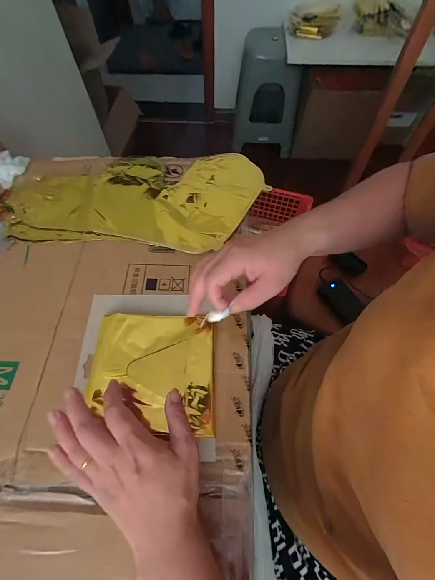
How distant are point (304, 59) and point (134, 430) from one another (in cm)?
167.5

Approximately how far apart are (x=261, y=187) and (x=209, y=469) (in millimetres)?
412

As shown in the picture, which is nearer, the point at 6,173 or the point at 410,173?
the point at 410,173

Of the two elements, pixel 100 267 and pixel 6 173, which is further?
pixel 6 173

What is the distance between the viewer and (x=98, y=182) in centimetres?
45.2

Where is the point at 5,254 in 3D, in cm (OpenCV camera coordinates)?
(-33.2, -5.5, 38.3)

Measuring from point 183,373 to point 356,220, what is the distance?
0.888 feet

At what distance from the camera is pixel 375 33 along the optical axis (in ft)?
4.306

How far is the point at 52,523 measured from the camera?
0.752ft

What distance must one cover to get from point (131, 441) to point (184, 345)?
12.0cm

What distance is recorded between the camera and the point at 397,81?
647mm

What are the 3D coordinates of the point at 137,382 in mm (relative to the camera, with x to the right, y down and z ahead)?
(-93, 107, 283)

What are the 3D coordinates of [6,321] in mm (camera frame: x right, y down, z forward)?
(-283, 42, 325)

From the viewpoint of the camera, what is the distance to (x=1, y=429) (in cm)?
26.5

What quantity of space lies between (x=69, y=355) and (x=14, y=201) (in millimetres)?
301

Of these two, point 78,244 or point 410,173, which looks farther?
point 78,244

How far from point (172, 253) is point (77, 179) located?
244 millimetres

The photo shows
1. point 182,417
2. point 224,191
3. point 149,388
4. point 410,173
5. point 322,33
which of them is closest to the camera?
point 182,417

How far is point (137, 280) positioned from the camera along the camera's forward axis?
1.164 feet

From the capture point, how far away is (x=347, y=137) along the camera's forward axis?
67.62 inches

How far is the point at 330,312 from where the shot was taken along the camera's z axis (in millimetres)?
703

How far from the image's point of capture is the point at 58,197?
1.416 feet

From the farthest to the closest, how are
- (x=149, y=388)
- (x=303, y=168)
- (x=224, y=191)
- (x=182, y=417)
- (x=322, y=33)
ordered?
1. (x=303, y=168)
2. (x=322, y=33)
3. (x=224, y=191)
4. (x=149, y=388)
5. (x=182, y=417)
